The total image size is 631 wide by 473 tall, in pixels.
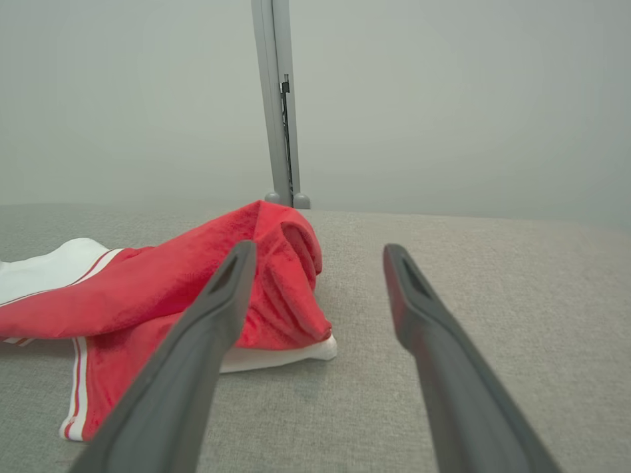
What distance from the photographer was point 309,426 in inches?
7.98

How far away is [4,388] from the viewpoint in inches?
9.18

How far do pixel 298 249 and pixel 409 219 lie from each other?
27.2 centimetres

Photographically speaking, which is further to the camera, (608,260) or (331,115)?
(331,115)

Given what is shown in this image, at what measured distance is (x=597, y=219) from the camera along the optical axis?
66.4 cm

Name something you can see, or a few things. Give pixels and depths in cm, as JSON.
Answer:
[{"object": "garment", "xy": [166, 291], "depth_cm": 22.1}]

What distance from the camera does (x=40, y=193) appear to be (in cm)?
92.0

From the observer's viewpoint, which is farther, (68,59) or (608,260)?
(68,59)

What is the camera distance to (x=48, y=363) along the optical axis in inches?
9.78

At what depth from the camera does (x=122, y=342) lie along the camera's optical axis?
0.775 feet

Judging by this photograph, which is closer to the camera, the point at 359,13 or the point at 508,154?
the point at 359,13

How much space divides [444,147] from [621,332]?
1.559 ft

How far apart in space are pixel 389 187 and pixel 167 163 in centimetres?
53.2

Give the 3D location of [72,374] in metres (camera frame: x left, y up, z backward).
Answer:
(0.181, -0.103, -0.239)

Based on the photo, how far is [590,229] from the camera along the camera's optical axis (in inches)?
15.65

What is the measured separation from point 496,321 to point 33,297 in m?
0.377

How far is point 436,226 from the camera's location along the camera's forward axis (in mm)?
411

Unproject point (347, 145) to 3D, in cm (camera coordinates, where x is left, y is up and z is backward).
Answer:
(-6.8, 19.5, -68.5)
